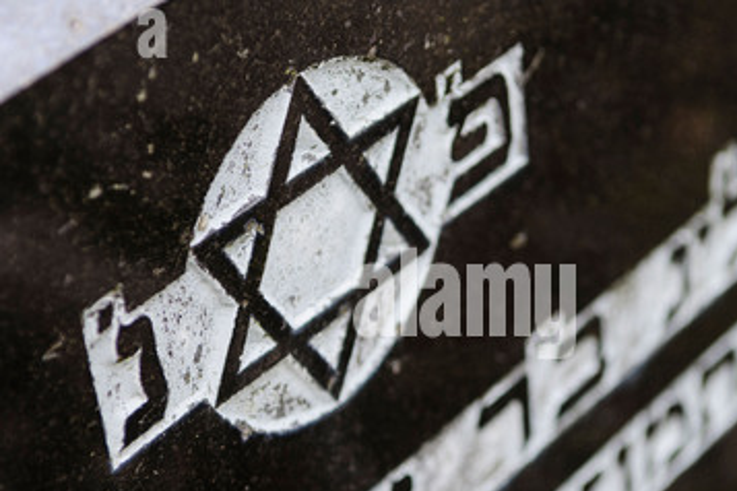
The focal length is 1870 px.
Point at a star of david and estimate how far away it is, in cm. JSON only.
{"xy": [265, 238], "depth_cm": 44.0}
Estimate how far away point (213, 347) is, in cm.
43.8
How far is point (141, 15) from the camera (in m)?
0.410
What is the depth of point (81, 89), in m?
0.401
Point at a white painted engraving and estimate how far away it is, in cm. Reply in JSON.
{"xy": [306, 248], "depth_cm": 45.3}
